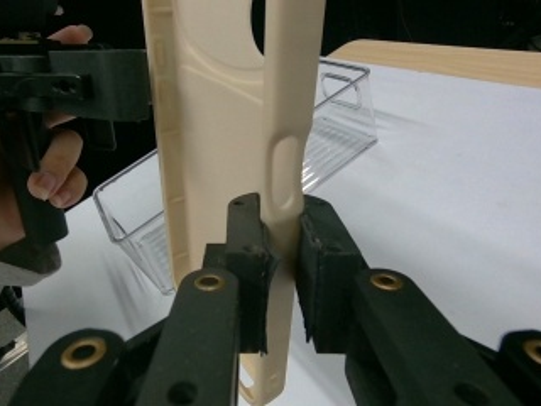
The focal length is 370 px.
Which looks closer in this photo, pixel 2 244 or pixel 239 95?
pixel 239 95

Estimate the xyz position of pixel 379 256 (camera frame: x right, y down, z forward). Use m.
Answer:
(0.077, 0.038, 0.269)

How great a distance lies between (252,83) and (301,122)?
2.3 centimetres

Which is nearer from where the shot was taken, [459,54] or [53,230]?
[53,230]

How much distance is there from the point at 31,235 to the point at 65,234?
0.73 inches

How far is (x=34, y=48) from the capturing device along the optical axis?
0.555 feet

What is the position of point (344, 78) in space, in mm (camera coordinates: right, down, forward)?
(69, -117, 351)

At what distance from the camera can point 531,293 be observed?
0.717ft

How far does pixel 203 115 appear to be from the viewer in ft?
0.349

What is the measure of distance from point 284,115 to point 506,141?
31.0 cm

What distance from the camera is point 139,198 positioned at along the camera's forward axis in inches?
15.42

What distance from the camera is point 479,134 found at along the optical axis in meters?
0.328

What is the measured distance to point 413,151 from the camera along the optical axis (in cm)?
33.8

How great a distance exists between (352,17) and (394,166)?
3.769 ft

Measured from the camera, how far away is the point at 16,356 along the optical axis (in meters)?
1.126

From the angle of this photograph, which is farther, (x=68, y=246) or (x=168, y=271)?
(x=68, y=246)

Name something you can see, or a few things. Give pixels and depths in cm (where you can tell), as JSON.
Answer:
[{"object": "clear plastic tray", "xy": [327, 127]}, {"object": "phone case", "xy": [225, 110], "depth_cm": 9.5}]

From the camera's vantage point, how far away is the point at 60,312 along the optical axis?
0.332m
